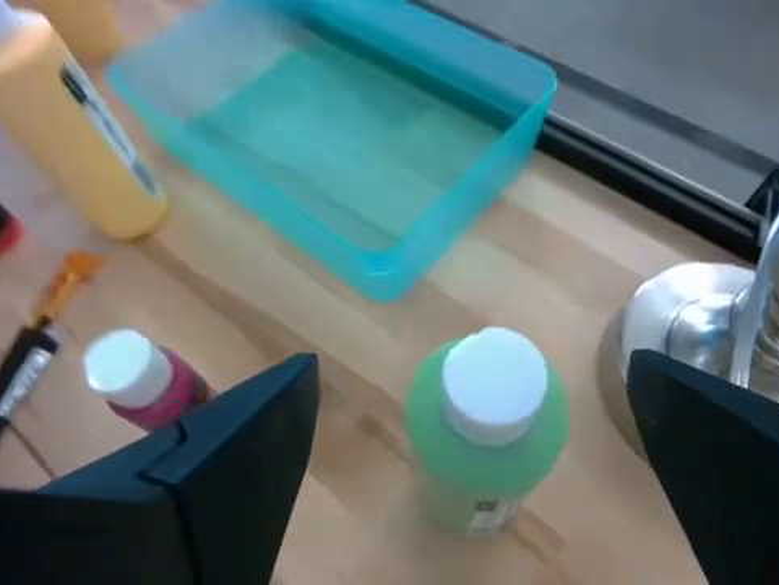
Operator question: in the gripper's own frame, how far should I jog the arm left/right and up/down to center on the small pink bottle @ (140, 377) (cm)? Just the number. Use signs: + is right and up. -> -12.5, -4.8
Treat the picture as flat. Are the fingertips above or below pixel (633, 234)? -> below
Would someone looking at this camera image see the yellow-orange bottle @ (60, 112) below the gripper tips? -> no
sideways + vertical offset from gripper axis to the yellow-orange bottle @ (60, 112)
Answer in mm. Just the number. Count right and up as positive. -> -205, 46
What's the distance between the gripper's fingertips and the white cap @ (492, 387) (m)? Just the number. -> 0.027
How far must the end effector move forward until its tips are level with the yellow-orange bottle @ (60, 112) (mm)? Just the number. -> 187
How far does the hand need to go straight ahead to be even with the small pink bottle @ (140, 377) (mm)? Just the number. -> 81
